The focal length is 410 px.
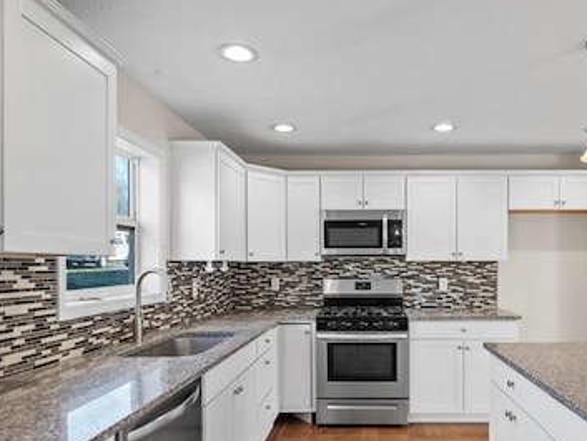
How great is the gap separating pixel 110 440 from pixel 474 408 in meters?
2.85

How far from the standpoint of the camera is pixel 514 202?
3458mm

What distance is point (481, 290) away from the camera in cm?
364

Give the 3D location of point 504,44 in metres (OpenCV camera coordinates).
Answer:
(1.01, -0.83, 1.89)

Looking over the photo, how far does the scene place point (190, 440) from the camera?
66.9 inches

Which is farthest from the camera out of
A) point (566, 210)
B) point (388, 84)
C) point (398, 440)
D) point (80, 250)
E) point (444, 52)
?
point (566, 210)

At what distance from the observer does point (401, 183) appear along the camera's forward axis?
366 cm

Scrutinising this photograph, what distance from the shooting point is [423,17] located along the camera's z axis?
1744 mm

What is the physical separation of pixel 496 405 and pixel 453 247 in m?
1.86

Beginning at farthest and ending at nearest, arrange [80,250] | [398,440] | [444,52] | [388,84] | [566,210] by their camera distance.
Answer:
[566,210]
[398,440]
[388,84]
[444,52]
[80,250]

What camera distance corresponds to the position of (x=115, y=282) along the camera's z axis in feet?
8.69

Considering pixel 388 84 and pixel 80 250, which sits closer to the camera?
pixel 80 250

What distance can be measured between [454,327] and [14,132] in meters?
2.97

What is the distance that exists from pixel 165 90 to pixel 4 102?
1.53m

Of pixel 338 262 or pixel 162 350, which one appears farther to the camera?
pixel 338 262

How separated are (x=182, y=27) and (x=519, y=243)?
3.31 meters

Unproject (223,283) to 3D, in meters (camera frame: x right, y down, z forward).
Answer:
(-0.59, 0.60, 3.92)

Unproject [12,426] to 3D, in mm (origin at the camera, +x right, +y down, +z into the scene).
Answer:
(-721, 554, 1199)

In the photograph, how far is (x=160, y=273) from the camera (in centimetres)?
259

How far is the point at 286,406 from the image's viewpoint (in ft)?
11.0

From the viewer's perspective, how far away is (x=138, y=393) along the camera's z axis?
4.83ft

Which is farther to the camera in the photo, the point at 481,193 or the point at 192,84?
the point at 481,193

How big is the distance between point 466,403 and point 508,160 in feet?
7.54
